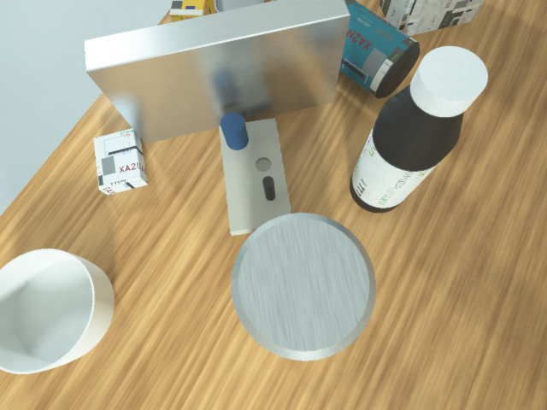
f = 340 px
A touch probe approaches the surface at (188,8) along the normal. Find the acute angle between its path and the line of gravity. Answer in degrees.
0
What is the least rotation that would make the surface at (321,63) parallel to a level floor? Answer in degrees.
90
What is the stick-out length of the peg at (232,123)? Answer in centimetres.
3
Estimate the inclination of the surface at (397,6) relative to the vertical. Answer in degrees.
0
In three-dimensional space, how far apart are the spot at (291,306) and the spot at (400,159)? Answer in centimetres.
11
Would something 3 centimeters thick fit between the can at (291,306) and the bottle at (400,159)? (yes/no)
Yes.
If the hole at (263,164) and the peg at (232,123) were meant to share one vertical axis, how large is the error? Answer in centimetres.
3
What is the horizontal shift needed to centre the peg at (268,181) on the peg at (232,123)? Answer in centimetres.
6
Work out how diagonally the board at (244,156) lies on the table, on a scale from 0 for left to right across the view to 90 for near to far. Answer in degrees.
82
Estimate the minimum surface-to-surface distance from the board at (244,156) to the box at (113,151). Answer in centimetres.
7
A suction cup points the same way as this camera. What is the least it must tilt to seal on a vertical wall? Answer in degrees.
72
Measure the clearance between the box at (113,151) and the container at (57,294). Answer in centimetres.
6
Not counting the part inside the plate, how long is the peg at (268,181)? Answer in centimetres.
3
